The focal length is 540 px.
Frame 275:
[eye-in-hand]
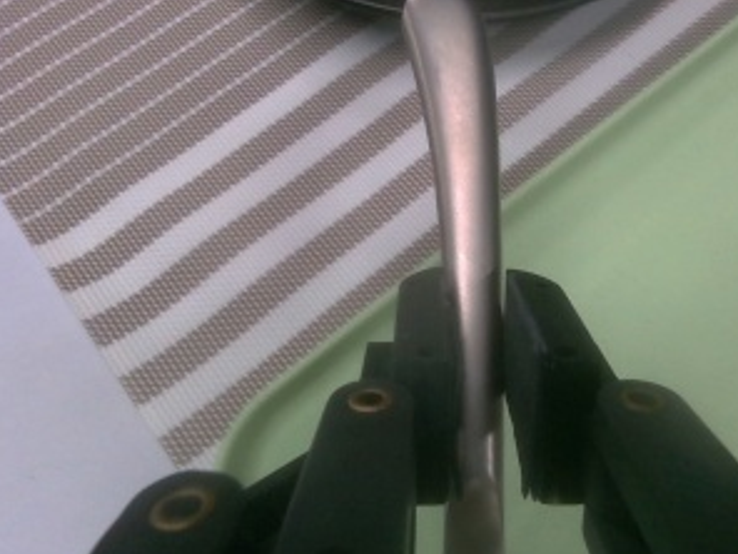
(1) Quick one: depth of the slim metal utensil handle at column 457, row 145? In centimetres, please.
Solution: ~9.5 cm
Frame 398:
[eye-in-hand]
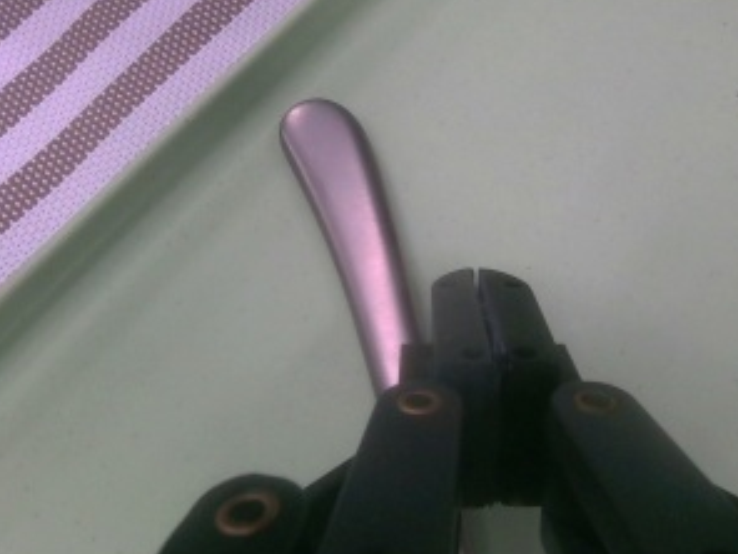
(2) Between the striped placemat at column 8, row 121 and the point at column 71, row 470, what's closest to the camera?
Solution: the point at column 71, row 470
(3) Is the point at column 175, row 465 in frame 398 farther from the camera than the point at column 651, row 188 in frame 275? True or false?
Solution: false
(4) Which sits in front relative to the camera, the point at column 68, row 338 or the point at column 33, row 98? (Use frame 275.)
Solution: the point at column 68, row 338
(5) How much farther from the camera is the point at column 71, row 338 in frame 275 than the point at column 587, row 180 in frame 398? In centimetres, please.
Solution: 6.1 cm
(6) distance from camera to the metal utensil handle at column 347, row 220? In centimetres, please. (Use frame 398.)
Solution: ~12.1 cm
